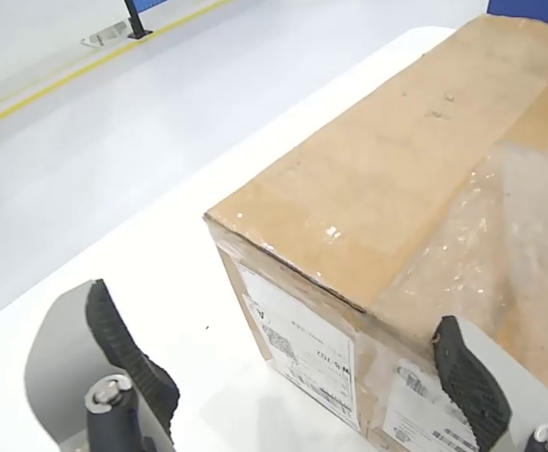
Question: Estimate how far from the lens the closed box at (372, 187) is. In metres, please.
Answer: 0.180 metres, roughly.

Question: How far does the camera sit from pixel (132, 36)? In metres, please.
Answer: 2.810 metres or so.

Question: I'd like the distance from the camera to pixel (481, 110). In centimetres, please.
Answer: Looks like 21.9 centimetres.

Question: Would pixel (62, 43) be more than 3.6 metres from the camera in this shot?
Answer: no

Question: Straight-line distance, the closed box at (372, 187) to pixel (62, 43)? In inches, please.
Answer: Straight line: 115.3 inches.

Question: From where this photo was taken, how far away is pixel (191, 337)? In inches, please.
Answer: It's roughly 12.6 inches from the lens.

